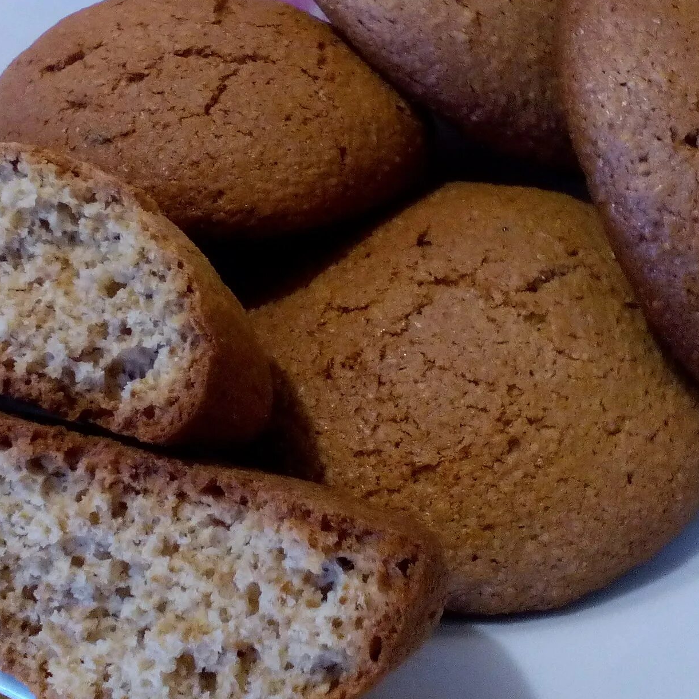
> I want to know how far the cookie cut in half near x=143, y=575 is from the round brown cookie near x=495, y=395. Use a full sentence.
distance from the cookie cut in half near x=143, y=575 to the round brown cookie near x=495, y=395 is roughly 51 millimetres
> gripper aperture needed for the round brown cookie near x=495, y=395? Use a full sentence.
The round brown cookie near x=495, y=395 is roughly 55 millimetres across.
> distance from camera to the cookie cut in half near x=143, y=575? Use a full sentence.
The range from the camera to the cookie cut in half near x=143, y=575 is 159 millimetres.
